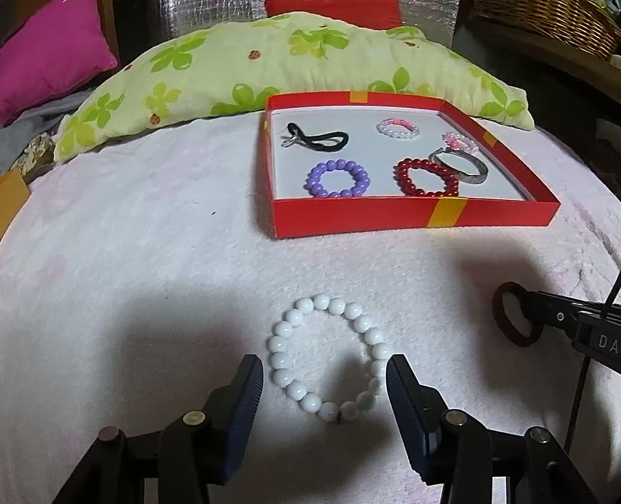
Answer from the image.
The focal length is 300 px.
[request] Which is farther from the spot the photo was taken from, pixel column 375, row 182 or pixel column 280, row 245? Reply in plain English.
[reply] When pixel column 375, row 182 and pixel column 280, row 245 are compared by camera distance, the farther is pixel column 375, row 182.
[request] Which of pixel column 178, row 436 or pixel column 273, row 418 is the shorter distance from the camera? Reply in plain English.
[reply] Looking at pixel column 178, row 436 and pixel column 273, row 418, what sits nearer the lens is pixel column 178, row 436.
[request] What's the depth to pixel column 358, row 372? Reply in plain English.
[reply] In camera coordinates, pixel column 358, row 372 has a depth of 5.5 inches.
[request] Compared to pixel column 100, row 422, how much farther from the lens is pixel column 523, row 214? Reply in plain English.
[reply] Depth-wise, pixel column 523, row 214 exceeds pixel column 100, row 422 by 3.8 inches.
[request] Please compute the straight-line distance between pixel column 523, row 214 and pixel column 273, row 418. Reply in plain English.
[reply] Going straight from pixel column 523, row 214 to pixel column 273, row 418 covers 9.9 inches.
